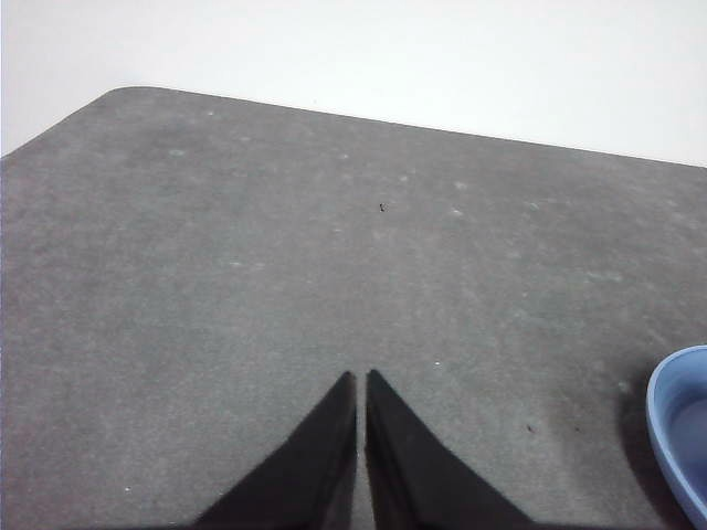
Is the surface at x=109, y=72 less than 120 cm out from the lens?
yes

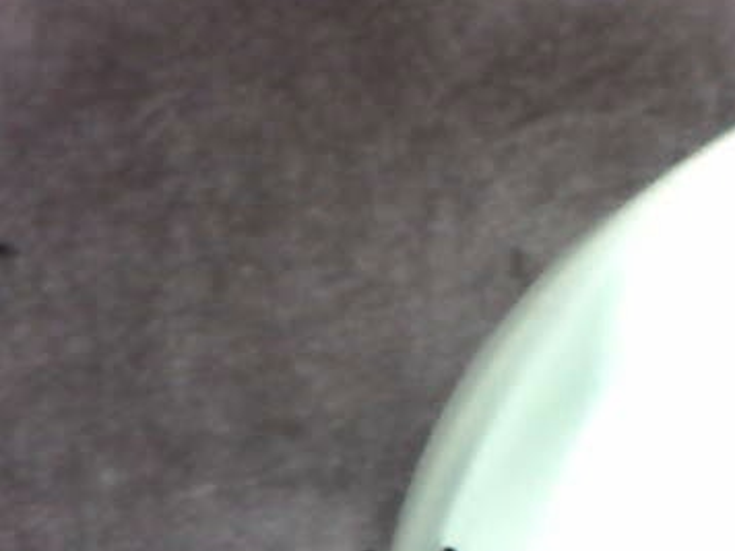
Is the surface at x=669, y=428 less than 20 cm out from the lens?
yes

